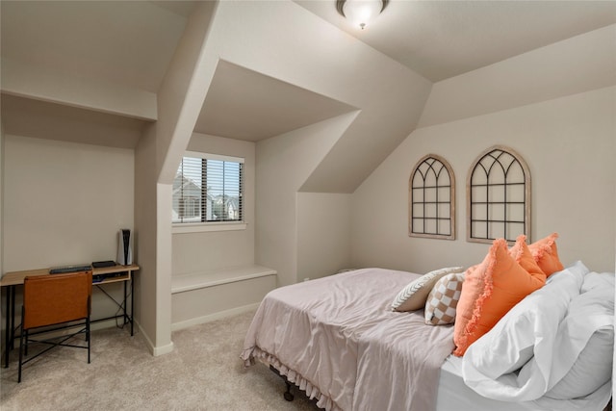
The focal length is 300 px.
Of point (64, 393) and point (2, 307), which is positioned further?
point (2, 307)

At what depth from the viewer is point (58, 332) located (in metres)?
2.94

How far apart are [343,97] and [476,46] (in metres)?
1.14

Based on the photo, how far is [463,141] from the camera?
336 centimetres

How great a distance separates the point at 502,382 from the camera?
1.10 m

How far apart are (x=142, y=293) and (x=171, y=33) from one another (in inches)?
93.4

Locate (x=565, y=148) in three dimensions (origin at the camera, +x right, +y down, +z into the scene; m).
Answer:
(2.34, -0.52, 2.72)

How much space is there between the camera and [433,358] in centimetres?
133

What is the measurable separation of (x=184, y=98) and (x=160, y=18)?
0.58 m

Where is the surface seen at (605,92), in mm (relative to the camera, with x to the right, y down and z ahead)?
(2515, -951, 2531)

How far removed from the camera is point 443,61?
2.71 meters

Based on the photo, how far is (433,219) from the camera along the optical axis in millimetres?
3613

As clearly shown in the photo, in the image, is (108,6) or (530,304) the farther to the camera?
(108,6)

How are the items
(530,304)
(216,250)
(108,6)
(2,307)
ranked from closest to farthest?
(530,304) → (108,6) → (2,307) → (216,250)

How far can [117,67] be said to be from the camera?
2.45 meters

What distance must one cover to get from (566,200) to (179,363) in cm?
367

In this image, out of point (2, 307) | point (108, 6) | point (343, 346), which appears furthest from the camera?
point (2, 307)

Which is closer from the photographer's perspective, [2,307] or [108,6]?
[108,6]

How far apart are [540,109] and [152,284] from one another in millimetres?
3990

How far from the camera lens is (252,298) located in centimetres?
380

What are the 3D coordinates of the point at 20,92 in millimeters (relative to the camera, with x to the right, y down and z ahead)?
(-2074, -813, 2164)

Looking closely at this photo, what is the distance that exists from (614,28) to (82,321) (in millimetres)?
5222

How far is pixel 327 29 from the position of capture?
2213 mm
